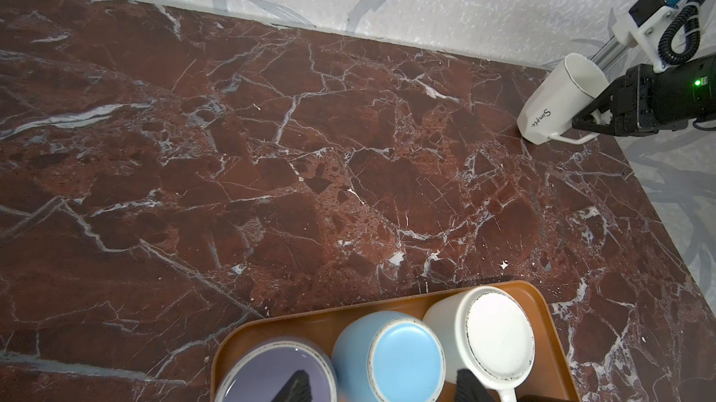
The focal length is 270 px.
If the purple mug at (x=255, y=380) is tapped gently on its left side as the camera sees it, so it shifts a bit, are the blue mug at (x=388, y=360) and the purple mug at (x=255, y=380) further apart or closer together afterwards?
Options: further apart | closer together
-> closer together
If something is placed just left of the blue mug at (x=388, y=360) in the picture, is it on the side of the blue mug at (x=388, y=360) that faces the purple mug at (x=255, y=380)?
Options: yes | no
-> yes
